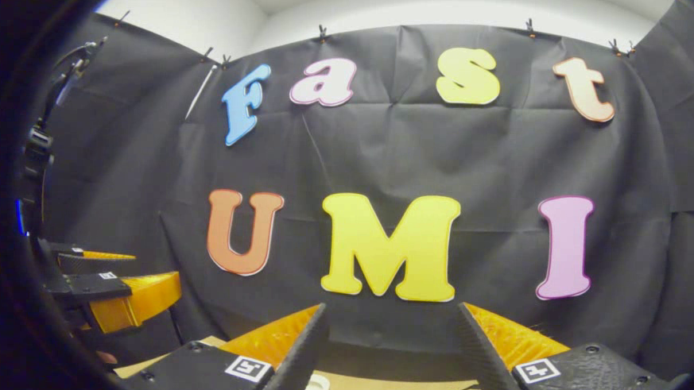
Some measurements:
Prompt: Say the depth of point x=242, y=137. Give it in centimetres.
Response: 83.7 cm

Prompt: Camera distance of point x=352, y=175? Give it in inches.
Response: 26.5 in

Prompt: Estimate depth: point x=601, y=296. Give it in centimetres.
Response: 37.6 cm

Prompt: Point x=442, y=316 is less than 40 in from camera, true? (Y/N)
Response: Y

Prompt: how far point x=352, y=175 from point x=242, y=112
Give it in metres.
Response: 0.525 m

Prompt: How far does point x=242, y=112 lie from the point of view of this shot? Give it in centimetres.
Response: 85.7 cm

